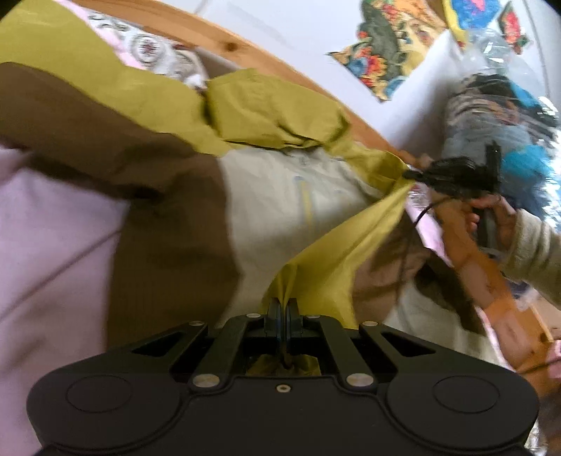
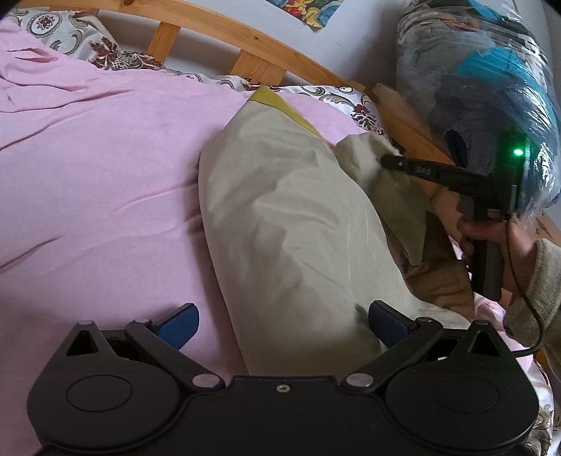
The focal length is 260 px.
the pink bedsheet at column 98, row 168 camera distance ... 16 centimetres
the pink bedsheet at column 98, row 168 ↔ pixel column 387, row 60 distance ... 82 centimetres
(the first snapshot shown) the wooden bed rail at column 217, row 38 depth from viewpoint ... 40 centimetres
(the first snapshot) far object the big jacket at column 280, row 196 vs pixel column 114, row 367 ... the big jacket at column 280, row 196
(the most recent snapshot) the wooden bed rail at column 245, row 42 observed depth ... 43 centimetres
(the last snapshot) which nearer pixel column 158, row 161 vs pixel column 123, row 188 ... pixel column 123, row 188
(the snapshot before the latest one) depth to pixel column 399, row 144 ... 78 centimetres
